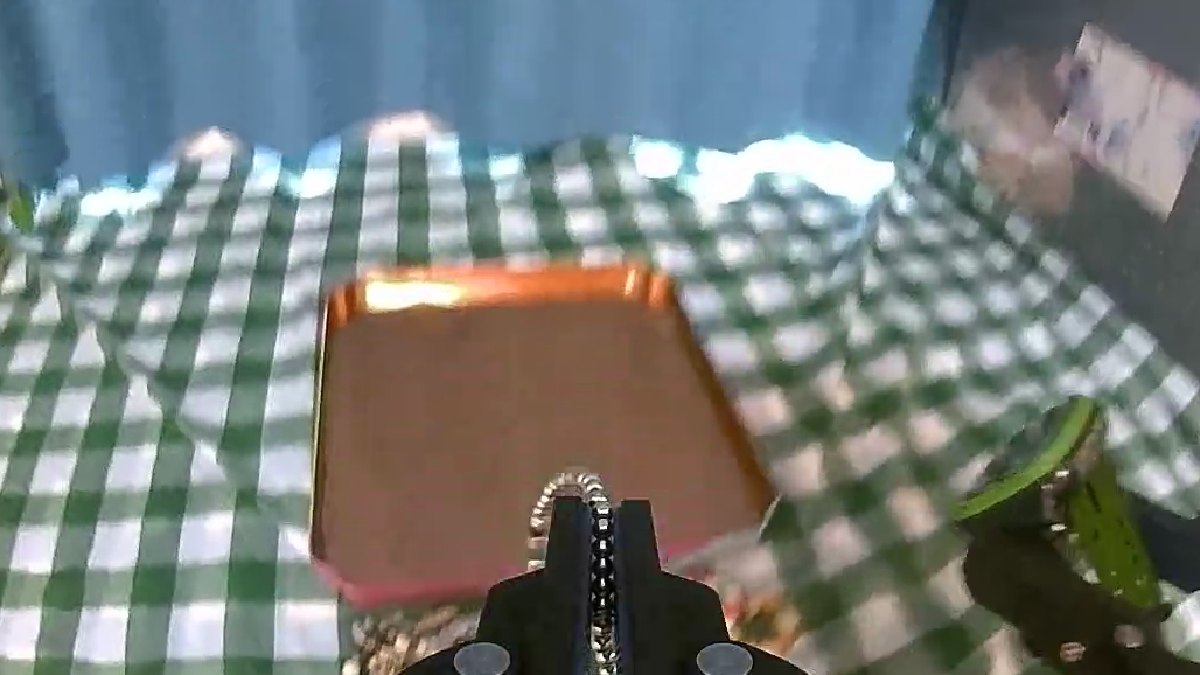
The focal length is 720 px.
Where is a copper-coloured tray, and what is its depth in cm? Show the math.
Pixel: (466, 384)
Edge pixels: (314, 444), (733, 411)
Size in pixels = √((733 − 314)² + (444 − 411)²) = 420 px
True size ≈ 25.9 cm
Depth = focal length × true size ÷ size in pixels = 720 × 25.9 ÷ 420 = 44.4 cm
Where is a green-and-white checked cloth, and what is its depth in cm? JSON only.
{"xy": [12, 537], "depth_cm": 30.9}
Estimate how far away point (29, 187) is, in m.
0.534
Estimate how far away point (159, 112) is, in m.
0.587
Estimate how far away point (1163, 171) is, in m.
0.444
